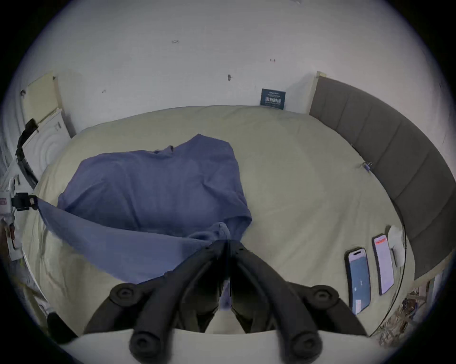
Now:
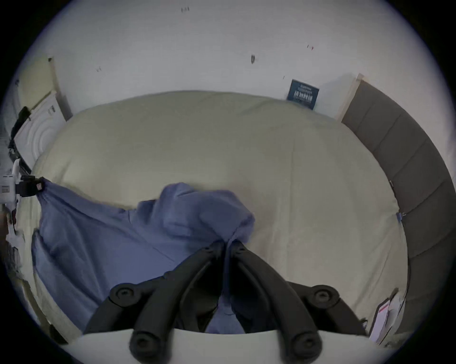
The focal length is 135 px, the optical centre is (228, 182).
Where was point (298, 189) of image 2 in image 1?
[262, 152]
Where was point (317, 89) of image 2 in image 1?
[284, 93]
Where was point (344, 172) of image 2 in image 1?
[302, 142]
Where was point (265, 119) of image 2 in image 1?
[240, 119]
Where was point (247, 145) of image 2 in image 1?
[227, 134]
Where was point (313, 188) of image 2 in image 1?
[273, 151]
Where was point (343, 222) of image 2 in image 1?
[301, 167]
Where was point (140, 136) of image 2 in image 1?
[152, 136]
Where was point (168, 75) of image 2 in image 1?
[164, 95]
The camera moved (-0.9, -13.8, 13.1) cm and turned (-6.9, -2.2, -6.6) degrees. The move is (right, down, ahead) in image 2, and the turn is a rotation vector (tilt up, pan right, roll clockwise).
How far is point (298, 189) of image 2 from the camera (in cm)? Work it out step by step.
Match in image 1: (262, 152)
Lens distortion: too large to triangulate
Estimated depth: about 24.4 cm
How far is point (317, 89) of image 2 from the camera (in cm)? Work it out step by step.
Match in image 1: (284, 93)
Lens distortion: too large to triangulate
Estimated depth: about 52.3 cm
